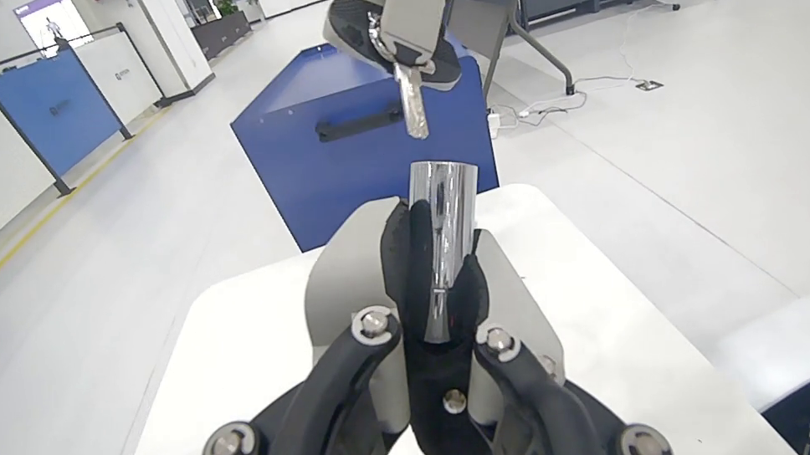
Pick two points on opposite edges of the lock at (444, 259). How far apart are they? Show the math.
True size ≈ 5.4 cm
Edge pixels: (444, 161), (444, 342)
Apparent size = 342 - 161 = 181 px
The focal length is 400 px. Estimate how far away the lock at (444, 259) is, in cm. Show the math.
Depth = focal length × true size / apparent size = 400 × 5.4 / 181 = 11.9 cm
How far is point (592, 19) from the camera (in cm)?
393.5
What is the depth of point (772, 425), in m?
0.552
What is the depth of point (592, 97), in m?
2.444
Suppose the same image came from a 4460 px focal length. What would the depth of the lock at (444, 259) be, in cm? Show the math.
Depth = focal length × true size / apparent size = 4460 × 5.4 / 181 = 133.1 cm
